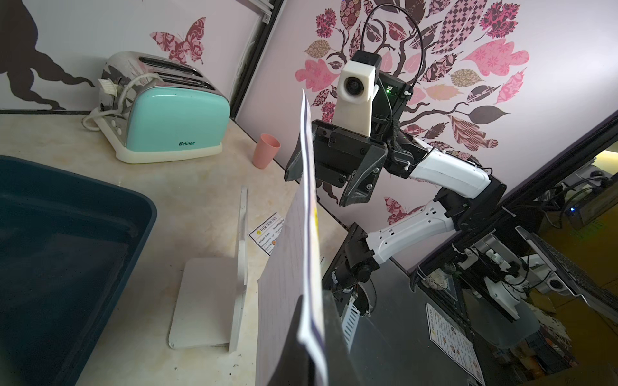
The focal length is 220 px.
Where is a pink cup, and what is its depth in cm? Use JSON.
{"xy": [267, 148], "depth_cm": 74.4}
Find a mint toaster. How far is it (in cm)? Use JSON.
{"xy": [168, 124], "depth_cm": 51.2}
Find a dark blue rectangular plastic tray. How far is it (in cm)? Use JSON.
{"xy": [76, 224], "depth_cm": 37.0}
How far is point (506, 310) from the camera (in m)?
1.096
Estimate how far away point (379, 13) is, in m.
0.690
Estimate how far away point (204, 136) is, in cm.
61.5
